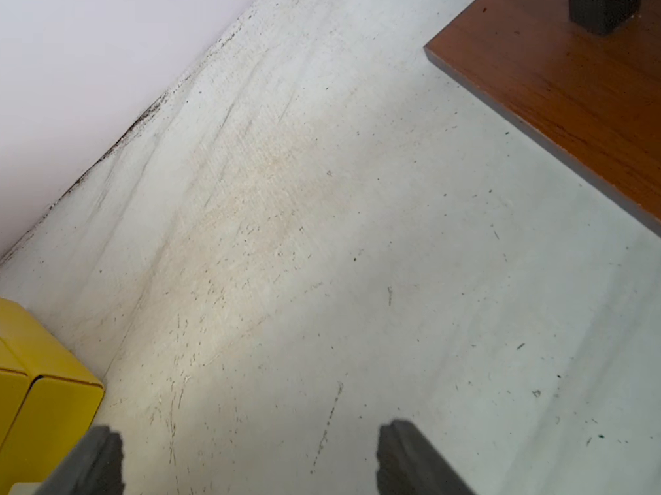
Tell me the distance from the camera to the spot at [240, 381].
0.336 meters.
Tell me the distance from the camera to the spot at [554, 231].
0.284 meters.
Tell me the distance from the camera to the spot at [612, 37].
0.287 meters.
